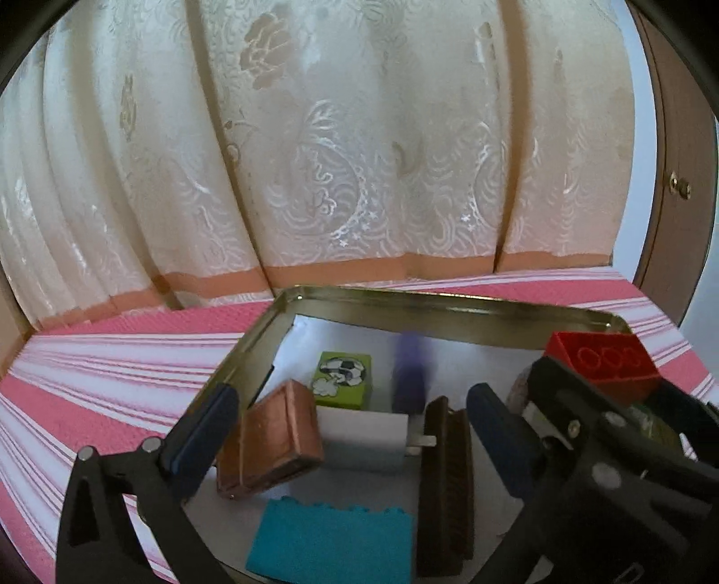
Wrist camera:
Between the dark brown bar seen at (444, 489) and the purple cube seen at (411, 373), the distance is 93 mm.
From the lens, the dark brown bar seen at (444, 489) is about 109 mm away.
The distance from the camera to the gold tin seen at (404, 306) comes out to 206 mm.
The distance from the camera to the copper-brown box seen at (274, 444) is 105 mm.
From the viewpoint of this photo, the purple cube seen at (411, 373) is 192 mm away.
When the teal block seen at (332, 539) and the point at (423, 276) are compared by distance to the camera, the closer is the teal block seen at (332, 539).
